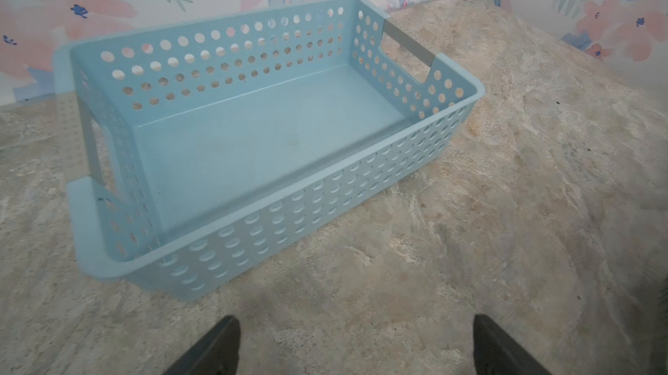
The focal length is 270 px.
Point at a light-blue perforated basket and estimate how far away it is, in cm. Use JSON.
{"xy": [312, 219], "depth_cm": 21.0}
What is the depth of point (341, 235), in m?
0.236
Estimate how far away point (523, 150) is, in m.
0.336
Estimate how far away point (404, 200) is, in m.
0.267
